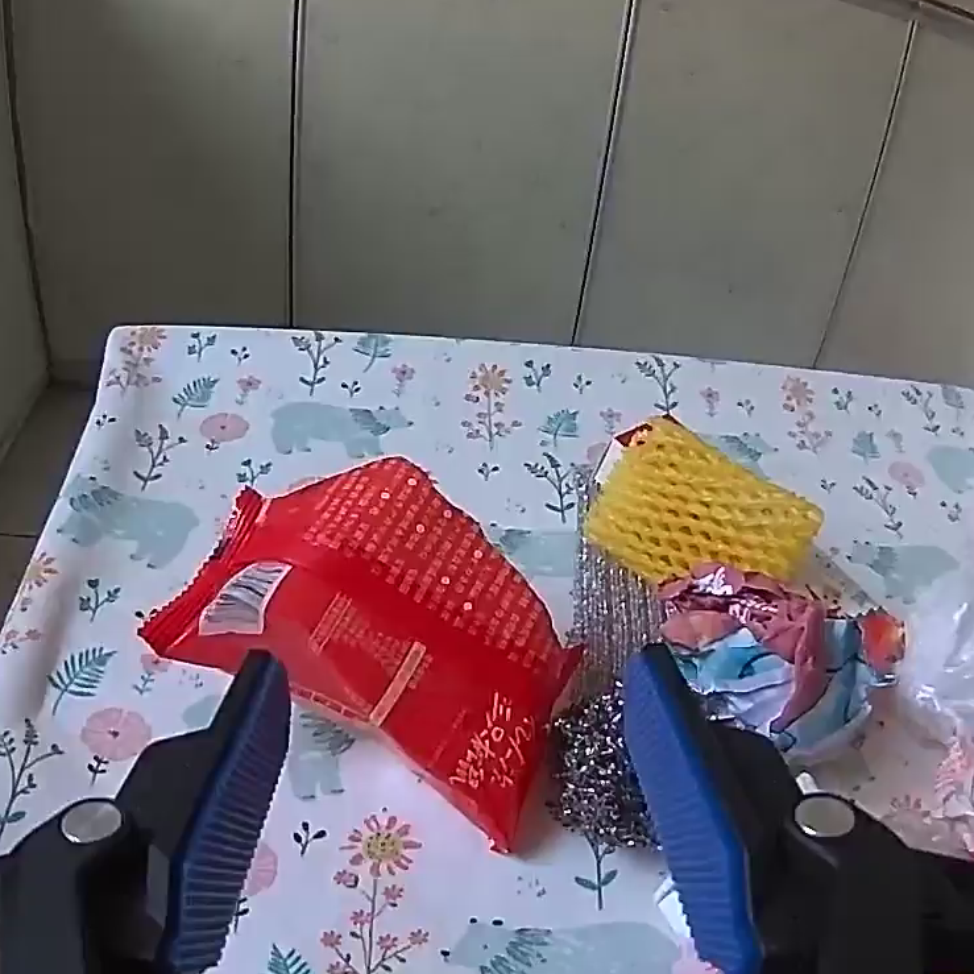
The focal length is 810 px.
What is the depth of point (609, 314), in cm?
113.0
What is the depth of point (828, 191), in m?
1.010
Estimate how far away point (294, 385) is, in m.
0.392
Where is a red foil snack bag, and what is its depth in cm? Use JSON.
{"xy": [384, 599], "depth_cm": 22.3}
